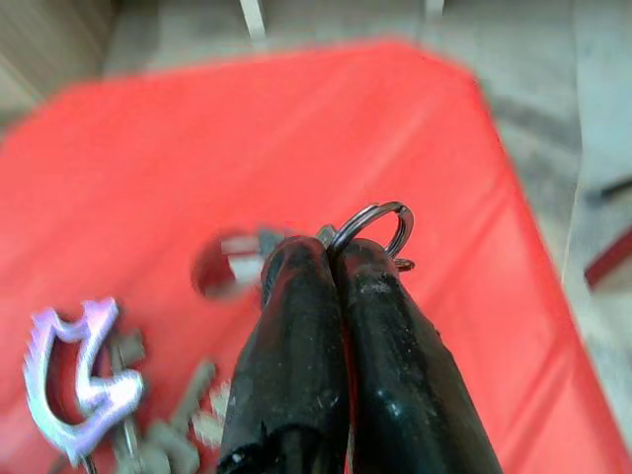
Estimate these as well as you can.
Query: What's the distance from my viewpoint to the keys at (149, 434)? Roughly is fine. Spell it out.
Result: fourteen centimetres
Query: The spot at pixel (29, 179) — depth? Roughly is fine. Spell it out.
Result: twenty centimetres
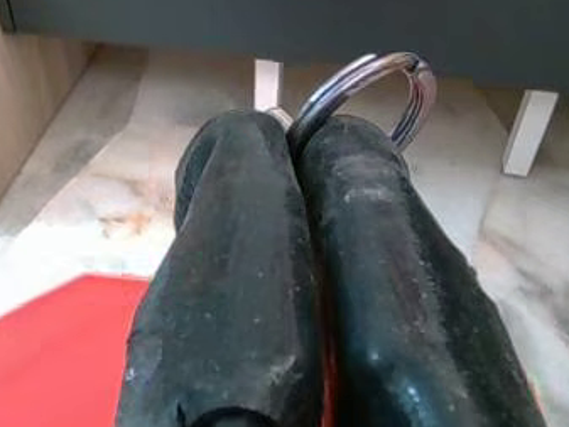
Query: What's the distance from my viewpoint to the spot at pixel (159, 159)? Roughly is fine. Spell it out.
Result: one hundred eight centimetres
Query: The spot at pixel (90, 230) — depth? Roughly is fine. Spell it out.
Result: ninety-seven centimetres
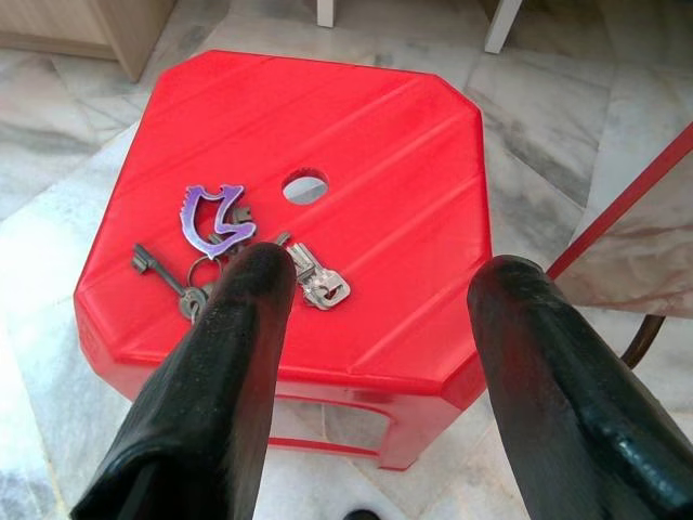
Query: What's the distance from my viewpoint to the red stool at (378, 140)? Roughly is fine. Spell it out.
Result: thirty-three centimetres
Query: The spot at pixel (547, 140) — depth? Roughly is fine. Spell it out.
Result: ninety-one centimetres
